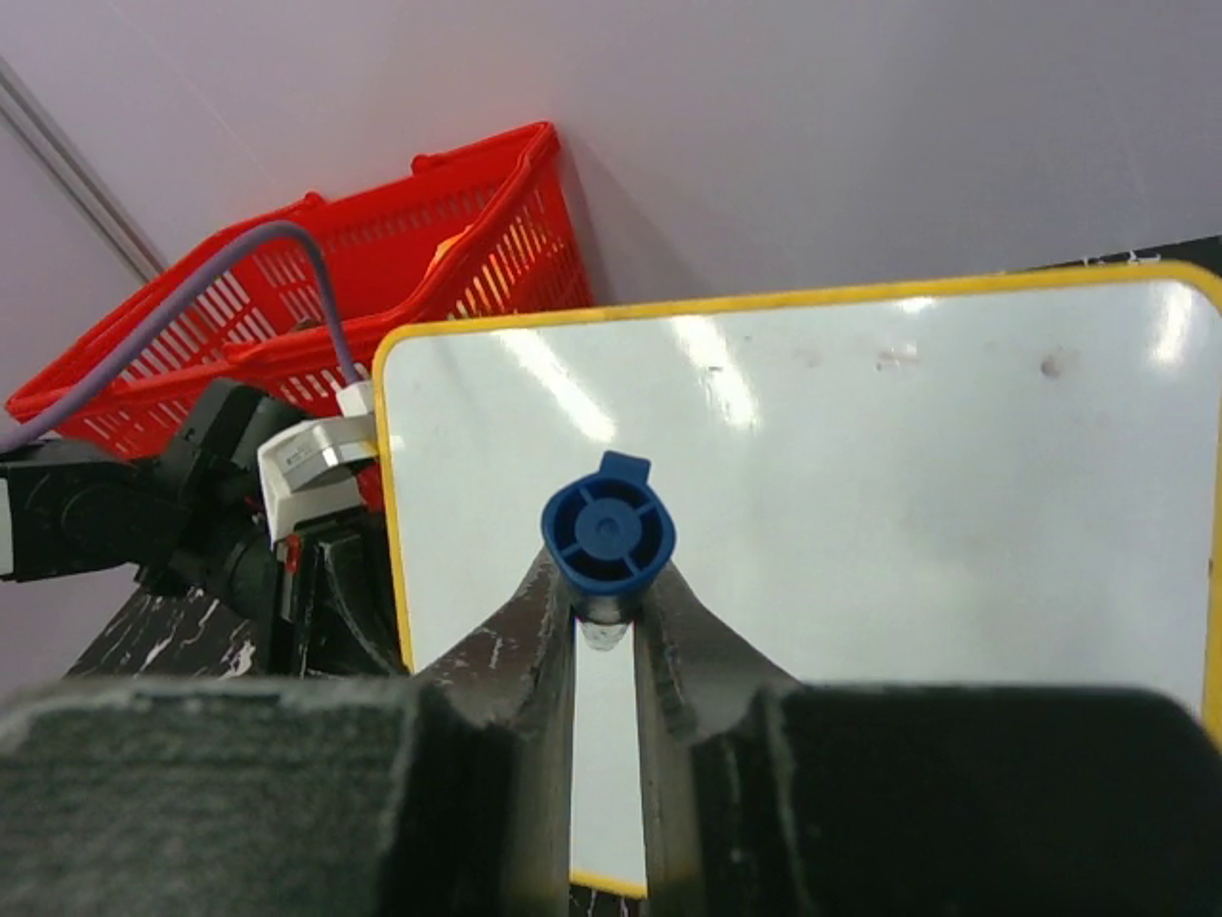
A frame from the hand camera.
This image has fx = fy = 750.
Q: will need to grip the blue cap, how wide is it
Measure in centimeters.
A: Looks like 1.5 cm.
